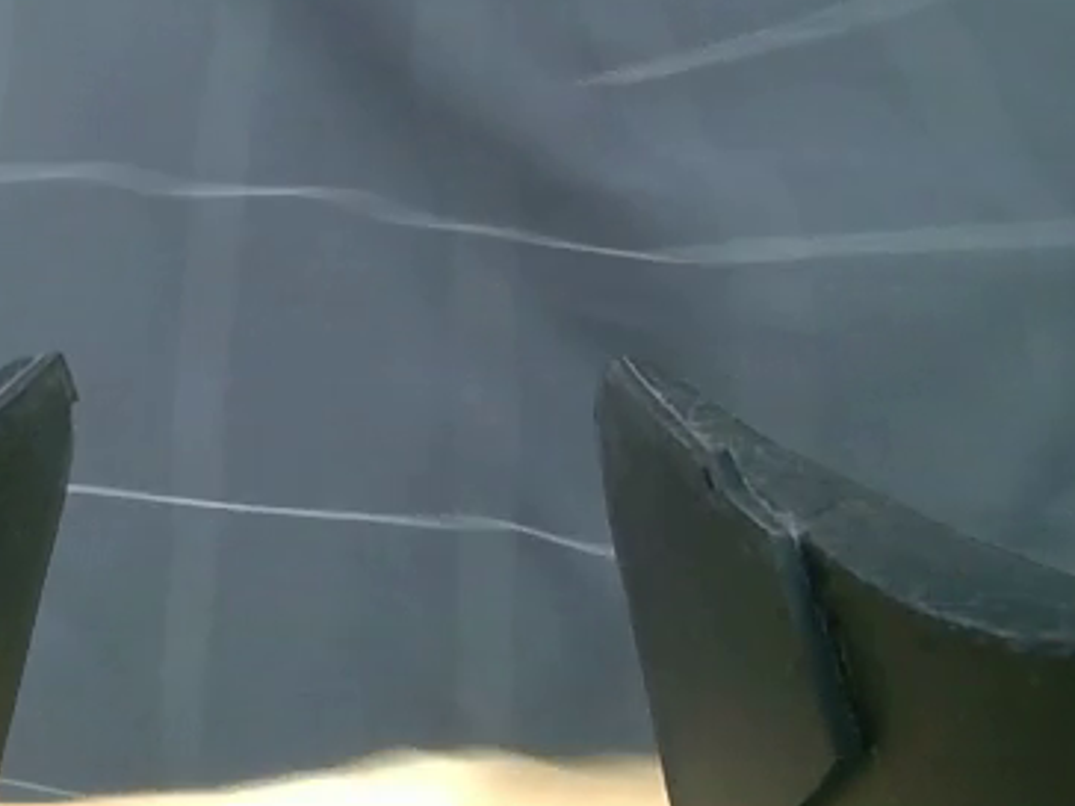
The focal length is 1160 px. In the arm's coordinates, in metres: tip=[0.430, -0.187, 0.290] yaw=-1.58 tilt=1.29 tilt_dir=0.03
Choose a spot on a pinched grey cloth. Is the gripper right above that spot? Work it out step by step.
Pinched grey cloth: pixel (798, 22)
Going straight down, the gripper lands at: (467, 576)
Gap right in the image ≈ 0.116 m
Gap up in the image ≈ 0.172 m
Image right, in the arm's axes = (cos(yaw), sin(yaw)) = (cos(-1.58), sin(-1.58)) = (-0.009, -1.000)
Image up, in the arm's axes = (-sin(yaw), cos(yaw)) = (1.000, -0.009)
Move = gap right × image right + gap up × image up = 0.116 × (-0.009, -1.000) + 0.172 × (1.000, -0.009) = (0.171, -0.118) m
Goal = tip + move = (0.430, -0.187) + (0.171, -0.118) = (0.601, -0.305) m
Distance to move = √(0.171² + (-0.118)²) = 0.208 m
Lined up (within 0.02 m)? 0.208 ≥ 0.02, so no
